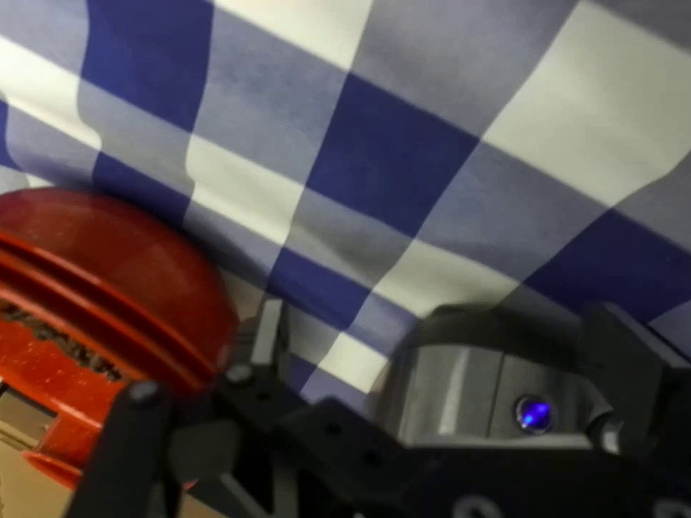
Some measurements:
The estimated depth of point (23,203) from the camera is 7.9 in.
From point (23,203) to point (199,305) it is 3.0 in.
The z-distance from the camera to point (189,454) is 4.3 in.
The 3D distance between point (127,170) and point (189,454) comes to 6.0 in.
